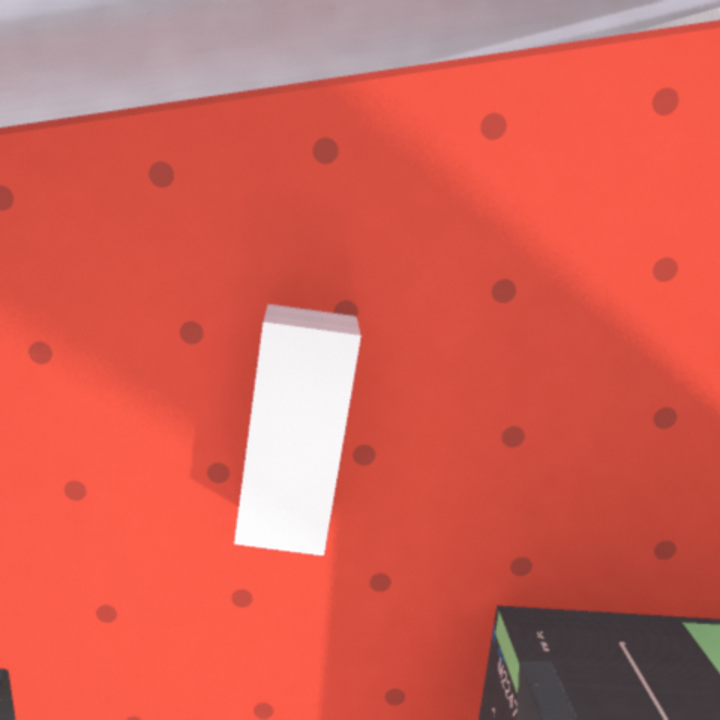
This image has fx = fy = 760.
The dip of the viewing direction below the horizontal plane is 72 deg.
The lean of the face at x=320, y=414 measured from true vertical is 90 deg.
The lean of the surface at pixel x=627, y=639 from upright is 0 deg.
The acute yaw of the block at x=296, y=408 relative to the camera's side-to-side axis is 81 deg.
